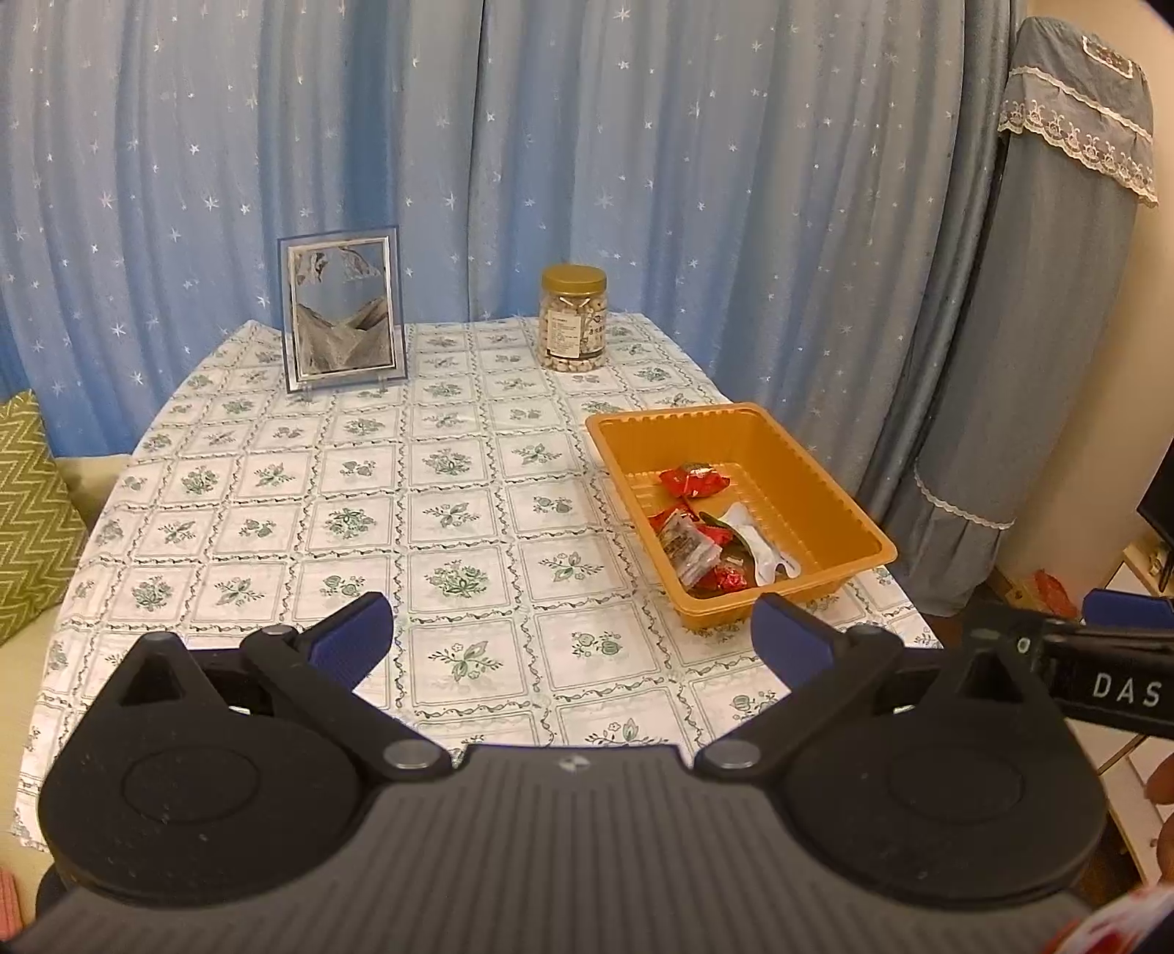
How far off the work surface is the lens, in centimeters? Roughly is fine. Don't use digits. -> Thirty-five centimetres
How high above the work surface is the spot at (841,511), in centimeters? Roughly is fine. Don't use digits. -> Six centimetres
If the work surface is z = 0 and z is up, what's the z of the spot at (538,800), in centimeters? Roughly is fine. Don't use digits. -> Twenty-nine centimetres
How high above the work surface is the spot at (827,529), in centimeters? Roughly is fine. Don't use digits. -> Four centimetres
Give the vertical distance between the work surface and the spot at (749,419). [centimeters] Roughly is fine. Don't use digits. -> Five centimetres
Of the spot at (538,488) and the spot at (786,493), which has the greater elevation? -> The spot at (786,493)
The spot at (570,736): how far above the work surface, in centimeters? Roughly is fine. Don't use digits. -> Zero centimetres
